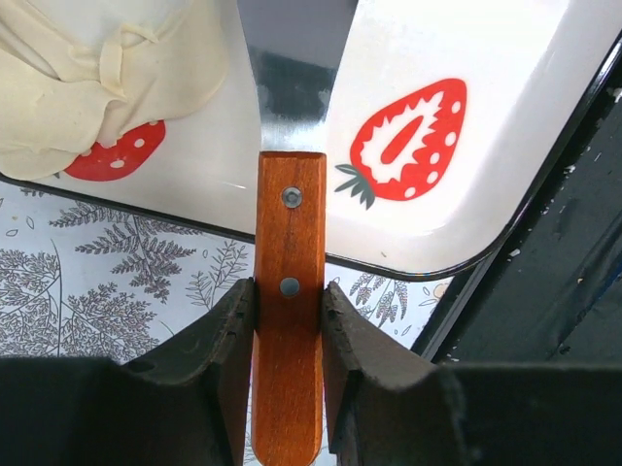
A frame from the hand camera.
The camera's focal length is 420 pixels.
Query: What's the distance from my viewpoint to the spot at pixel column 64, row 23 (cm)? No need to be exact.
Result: around 16 cm
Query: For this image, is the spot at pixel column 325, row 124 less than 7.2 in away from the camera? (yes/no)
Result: yes
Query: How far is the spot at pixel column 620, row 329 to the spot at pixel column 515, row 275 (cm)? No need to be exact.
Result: around 8 cm
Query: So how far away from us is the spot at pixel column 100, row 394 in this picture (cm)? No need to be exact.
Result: around 3 cm
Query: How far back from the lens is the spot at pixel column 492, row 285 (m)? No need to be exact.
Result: around 0.24 m
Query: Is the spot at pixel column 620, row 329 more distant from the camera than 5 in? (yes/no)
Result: yes
